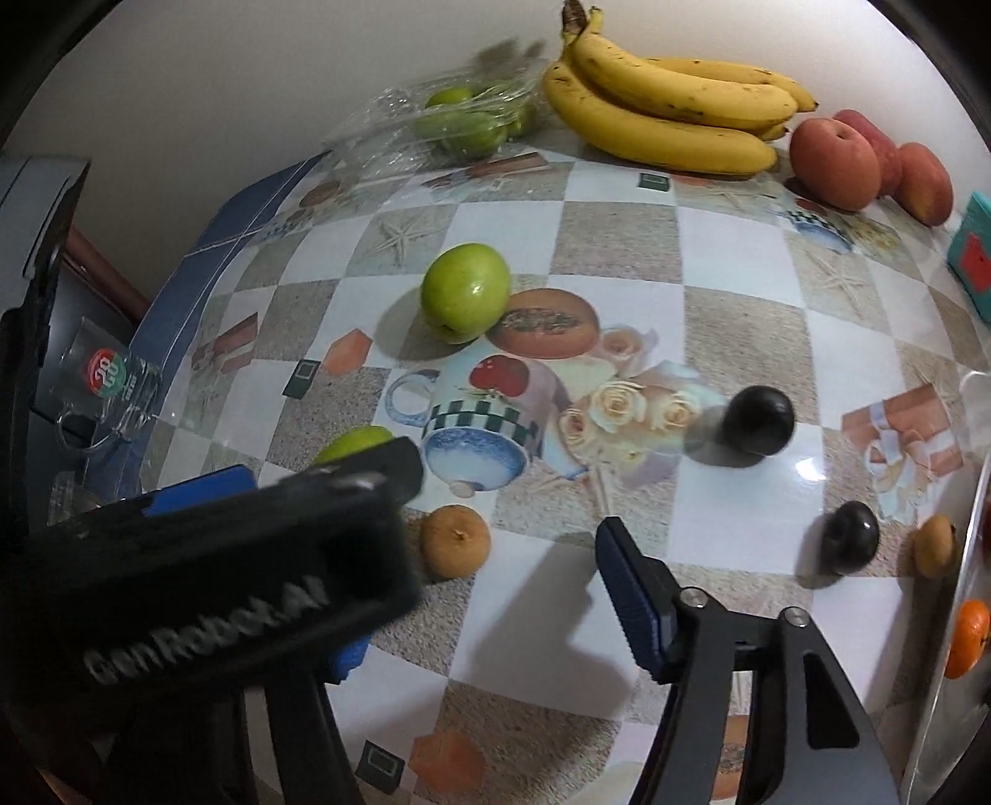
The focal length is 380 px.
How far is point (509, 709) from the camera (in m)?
0.110
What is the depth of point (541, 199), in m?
0.201
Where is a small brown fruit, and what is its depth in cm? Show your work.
Pixel: (456, 540)
Edge pixels: (421, 548), (488, 533)
Apparent span = √((488 - 421)² + (548 - 533)²) = 69 px
Physical span ≈ 2.3 cm
Depth = focal length × physical span / apparent span = 380 × 2.3 / 69 = 12.7 cm
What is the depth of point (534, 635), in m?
0.120
